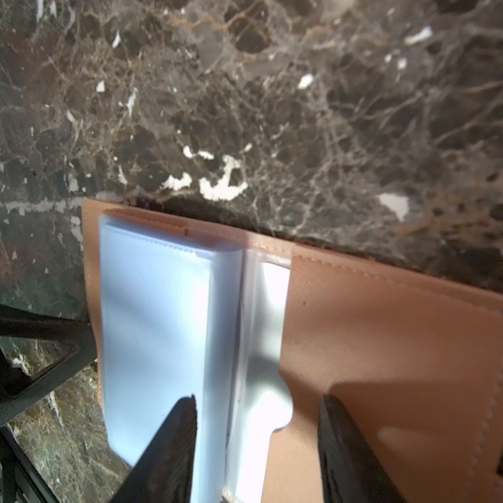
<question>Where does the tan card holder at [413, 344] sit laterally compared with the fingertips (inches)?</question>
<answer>1.6 right</answer>
